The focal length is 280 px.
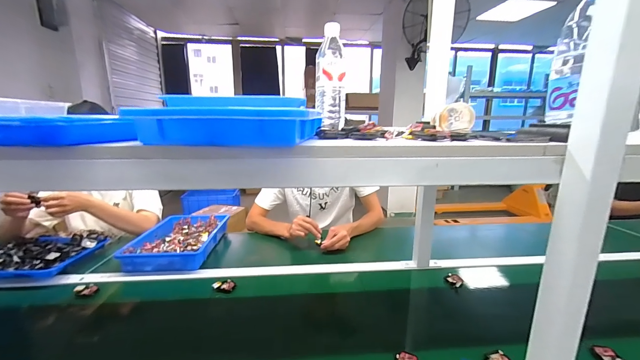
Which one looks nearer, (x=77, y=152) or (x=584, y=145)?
(x=77, y=152)

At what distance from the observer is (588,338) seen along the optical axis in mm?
1135

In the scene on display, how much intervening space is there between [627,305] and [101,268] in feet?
6.211

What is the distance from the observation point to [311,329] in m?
1.073

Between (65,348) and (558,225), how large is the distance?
84.90 inches

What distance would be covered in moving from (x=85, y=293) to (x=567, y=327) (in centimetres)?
99.8

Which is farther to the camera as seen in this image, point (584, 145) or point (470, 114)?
point (470, 114)

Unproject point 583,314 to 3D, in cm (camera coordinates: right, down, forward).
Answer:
(36.6, 18.8, 38.6)

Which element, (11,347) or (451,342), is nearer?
(451,342)

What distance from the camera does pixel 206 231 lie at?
3.230ft

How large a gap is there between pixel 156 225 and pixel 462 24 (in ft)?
7.919

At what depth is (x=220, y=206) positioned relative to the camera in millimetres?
2598

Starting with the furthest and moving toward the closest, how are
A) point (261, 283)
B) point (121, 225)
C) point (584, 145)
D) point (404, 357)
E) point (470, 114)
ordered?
point (121, 225)
point (261, 283)
point (470, 114)
point (404, 357)
point (584, 145)

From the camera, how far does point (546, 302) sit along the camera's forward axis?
0.410 meters

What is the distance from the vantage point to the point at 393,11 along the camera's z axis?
242.0 cm

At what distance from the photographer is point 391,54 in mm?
2530

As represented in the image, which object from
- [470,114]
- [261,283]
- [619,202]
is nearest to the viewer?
[470,114]

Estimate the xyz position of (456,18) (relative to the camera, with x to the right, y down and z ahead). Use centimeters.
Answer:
(104.7, -123.7, 212.4)

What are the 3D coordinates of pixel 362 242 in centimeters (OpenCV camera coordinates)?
(15.9, 23.2, 103.1)

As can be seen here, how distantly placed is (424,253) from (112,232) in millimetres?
1142

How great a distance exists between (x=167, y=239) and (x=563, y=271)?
100.8 centimetres

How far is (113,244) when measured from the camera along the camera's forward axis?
1009mm

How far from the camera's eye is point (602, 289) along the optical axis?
1105 millimetres
